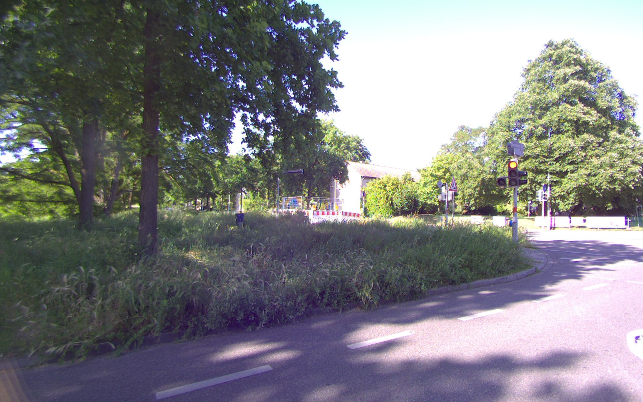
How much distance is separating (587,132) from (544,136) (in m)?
2.96

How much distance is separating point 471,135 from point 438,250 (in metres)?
52.3

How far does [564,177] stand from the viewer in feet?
93.0

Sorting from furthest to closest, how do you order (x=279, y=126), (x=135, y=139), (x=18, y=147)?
(x=18, y=147) → (x=279, y=126) → (x=135, y=139)

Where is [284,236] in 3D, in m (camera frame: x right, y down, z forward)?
(-0.99, 0.79, 8.35)

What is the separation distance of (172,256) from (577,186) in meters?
30.6

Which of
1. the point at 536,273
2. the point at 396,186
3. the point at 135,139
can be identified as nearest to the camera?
the point at 135,139

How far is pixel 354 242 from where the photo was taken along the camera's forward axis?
8.01 metres

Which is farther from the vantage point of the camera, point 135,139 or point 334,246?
point 334,246

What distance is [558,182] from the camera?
2826 cm

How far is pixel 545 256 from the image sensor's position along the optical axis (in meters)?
10.8

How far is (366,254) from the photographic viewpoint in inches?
274

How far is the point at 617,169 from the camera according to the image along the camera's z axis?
2369 centimetres

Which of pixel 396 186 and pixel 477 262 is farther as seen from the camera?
pixel 396 186

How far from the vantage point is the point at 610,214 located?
26.4 m

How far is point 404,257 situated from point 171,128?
19.3 feet

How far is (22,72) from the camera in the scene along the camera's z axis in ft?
11.3

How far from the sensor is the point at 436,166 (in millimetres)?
41643

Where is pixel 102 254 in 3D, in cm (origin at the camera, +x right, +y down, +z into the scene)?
(-383, 84, 571)

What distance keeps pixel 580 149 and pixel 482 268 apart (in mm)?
27132

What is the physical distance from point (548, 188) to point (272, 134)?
29714 millimetres

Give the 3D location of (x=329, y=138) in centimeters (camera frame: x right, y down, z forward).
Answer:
(52, -596, 3147)

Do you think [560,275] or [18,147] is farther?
[18,147]
